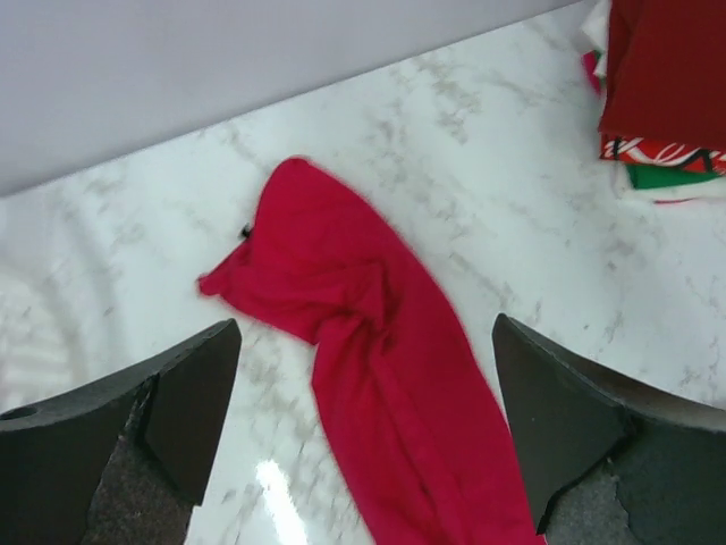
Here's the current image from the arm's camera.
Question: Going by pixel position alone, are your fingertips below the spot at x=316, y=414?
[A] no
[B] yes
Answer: [A]

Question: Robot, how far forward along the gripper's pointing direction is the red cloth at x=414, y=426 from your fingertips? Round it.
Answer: 3 in

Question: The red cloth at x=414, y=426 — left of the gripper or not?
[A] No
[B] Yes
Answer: [A]

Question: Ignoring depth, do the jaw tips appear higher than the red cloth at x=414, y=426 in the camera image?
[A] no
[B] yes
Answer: [B]

